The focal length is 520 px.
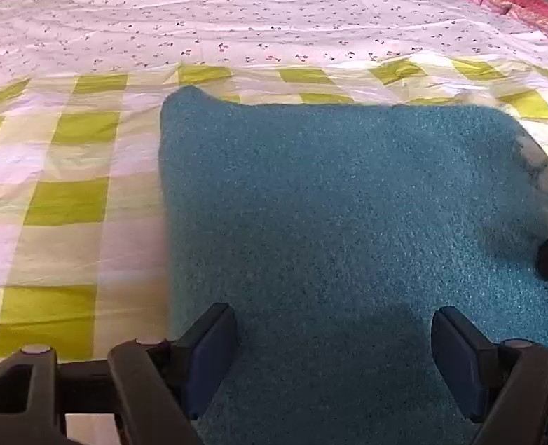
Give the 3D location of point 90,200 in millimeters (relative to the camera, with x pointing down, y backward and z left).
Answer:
(-14, -340, 125)

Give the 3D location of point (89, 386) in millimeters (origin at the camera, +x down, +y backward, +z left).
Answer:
(32, -94, 36)

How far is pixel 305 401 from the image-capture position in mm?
150

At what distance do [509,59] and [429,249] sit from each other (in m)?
0.538

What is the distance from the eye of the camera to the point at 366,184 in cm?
22.4

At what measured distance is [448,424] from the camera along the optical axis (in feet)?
0.465

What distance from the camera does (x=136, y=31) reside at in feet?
2.322

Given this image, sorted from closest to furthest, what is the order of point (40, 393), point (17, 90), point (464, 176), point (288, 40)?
point (40, 393) < point (464, 176) < point (17, 90) < point (288, 40)

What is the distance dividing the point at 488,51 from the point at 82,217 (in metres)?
0.575

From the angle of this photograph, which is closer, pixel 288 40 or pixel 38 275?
pixel 38 275

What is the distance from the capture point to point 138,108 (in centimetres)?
46.5

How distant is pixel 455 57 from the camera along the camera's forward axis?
623 millimetres

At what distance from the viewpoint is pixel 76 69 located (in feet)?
1.856

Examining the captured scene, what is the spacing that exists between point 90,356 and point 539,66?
67.9 centimetres

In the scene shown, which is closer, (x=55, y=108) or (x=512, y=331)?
(x=512, y=331)

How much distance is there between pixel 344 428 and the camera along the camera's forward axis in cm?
14.4

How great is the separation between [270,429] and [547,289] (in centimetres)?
11.3

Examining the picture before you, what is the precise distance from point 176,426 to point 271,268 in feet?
0.378

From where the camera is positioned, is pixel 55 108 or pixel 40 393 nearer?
pixel 40 393

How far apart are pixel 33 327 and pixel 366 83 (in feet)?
1.426

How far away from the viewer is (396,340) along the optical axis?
162 millimetres

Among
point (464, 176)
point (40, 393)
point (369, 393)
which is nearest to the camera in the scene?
point (40, 393)

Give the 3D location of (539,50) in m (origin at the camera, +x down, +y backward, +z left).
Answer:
(-0.280, -0.741, -0.428)
